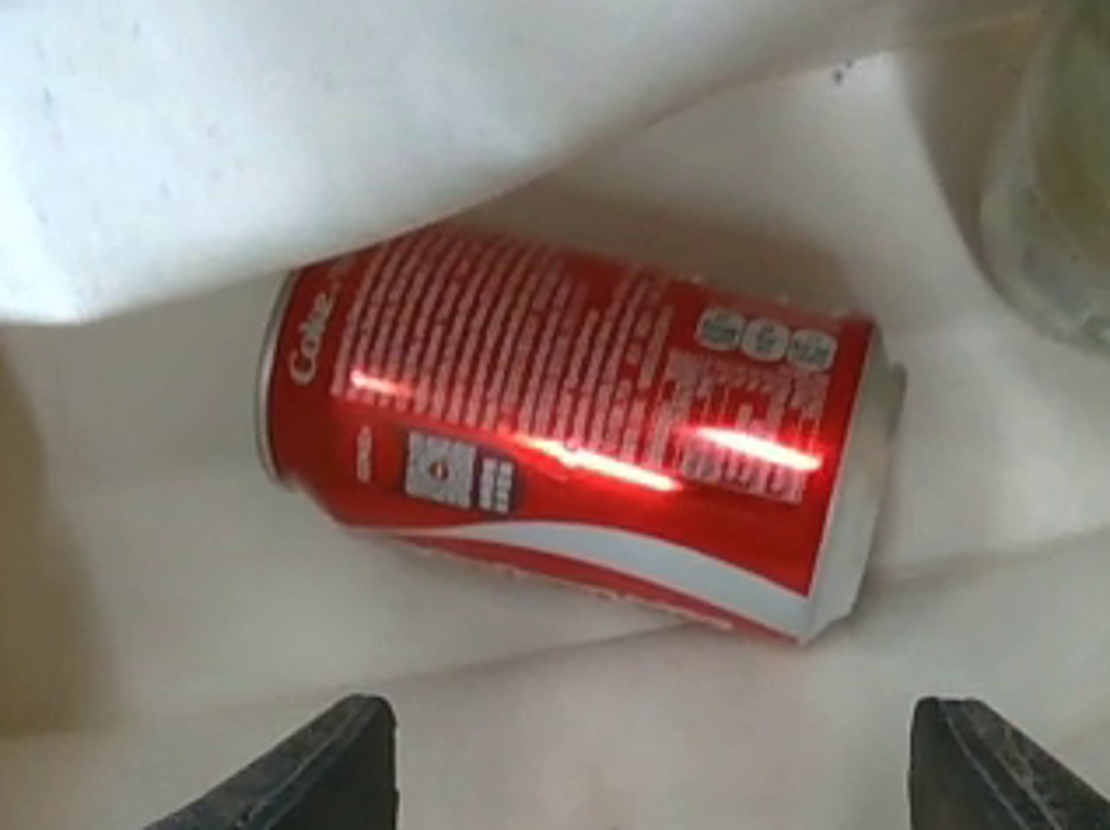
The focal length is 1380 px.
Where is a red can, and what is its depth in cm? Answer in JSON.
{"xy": [614, 425], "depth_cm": 24.8}
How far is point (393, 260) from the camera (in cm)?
26.3
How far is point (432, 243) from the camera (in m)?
0.266
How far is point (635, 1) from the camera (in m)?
0.132
